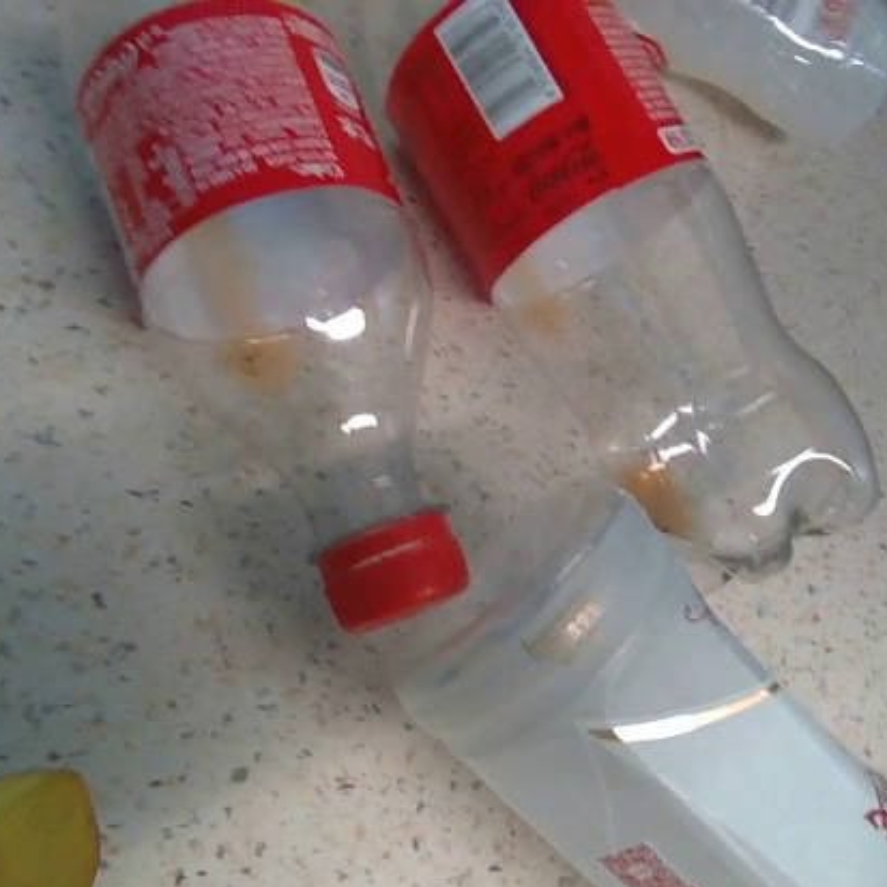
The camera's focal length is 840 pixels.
true distance the white-labelled bottle seen at column 583, row 677 to the red label seen at column 220, row 106 = 5.2 inches
grip width for the red cap = 0.7 inches
physical length of the red cap = 1.1 inches
camera-to-red label seen at column 220, row 106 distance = 6.4 inches
